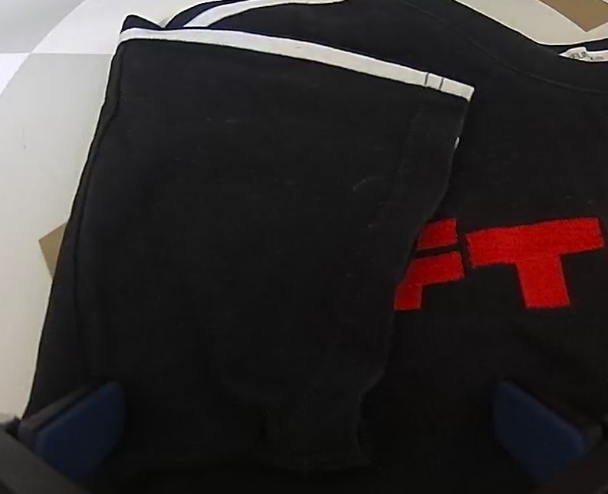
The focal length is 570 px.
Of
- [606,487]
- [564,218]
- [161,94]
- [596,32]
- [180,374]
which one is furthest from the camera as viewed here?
[596,32]

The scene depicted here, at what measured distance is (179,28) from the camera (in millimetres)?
211

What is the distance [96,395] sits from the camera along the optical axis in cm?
12.6

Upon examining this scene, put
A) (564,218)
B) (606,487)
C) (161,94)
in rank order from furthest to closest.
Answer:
(161,94) → (564,218) → (606,487)

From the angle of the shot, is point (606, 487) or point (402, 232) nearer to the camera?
point (606, 487)

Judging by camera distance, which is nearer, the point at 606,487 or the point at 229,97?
the point at 606,487

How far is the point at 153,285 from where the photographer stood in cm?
16.4

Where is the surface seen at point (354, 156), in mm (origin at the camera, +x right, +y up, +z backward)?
(16, 29, -185)

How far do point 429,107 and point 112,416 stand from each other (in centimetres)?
14.4

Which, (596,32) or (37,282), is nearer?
(37,282)

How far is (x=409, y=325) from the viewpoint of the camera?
16.0 centimetres

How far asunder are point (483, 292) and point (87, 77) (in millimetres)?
184

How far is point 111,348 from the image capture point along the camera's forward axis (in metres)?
0.155

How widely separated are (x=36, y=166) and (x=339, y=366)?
0.466 ft

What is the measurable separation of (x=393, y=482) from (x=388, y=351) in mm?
36

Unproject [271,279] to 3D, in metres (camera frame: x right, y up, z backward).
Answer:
(-0.009, -0.009, -0.164)

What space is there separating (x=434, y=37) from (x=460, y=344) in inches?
4.80

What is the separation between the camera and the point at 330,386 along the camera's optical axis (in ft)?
0.477

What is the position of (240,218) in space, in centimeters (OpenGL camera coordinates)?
(-1.9, 0.9, -17.4)

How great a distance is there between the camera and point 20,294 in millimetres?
177

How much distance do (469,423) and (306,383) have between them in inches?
1.79

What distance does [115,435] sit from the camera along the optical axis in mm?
132

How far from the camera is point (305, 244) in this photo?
16.9 cm
